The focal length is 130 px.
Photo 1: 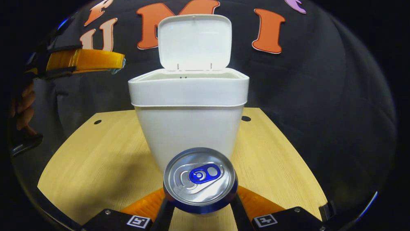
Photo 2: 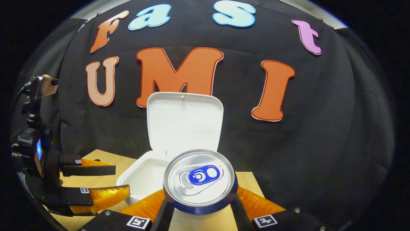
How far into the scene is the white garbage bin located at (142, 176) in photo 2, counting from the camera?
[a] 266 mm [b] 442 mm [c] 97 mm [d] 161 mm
a

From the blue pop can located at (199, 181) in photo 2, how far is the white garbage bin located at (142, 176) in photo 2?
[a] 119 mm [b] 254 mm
b

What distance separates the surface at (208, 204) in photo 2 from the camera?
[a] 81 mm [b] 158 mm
a

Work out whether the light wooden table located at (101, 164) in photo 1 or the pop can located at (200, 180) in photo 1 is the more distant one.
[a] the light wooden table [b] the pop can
a

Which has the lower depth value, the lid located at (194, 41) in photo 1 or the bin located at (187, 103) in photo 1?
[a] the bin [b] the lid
a

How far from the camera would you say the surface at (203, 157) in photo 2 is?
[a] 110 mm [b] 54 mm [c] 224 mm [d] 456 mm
a

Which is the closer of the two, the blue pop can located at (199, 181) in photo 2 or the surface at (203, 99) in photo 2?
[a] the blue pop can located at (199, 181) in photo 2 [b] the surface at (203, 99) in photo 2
a

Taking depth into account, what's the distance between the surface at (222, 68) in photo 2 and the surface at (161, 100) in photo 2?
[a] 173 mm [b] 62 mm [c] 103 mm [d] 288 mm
d

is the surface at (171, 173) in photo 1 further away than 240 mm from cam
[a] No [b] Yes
a

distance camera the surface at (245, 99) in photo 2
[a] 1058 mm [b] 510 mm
b

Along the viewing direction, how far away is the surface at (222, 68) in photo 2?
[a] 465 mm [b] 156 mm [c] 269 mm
a

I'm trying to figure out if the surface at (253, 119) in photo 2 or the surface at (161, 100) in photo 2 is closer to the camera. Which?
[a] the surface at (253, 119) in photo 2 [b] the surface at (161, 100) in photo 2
b

